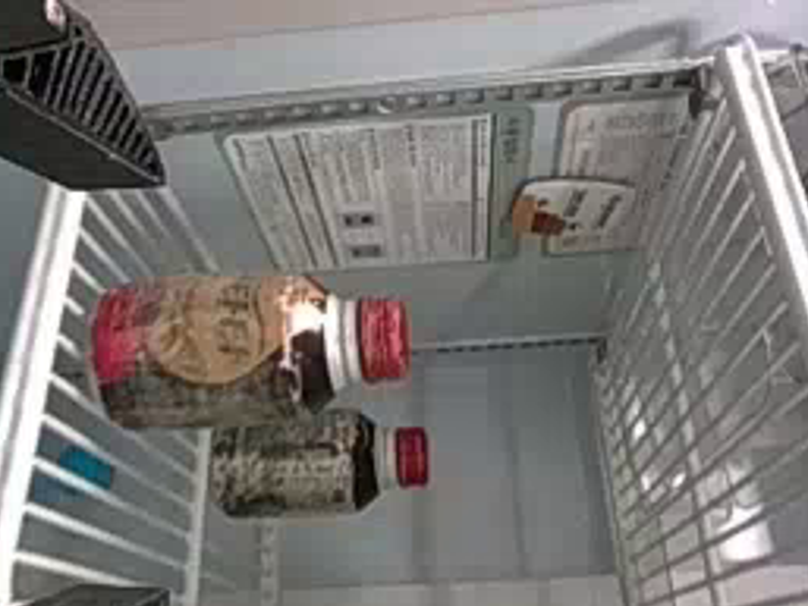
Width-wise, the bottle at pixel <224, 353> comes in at 0.06 metres.
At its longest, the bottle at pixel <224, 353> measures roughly 0.13 metres.
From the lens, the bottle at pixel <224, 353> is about 0.27 metres away.
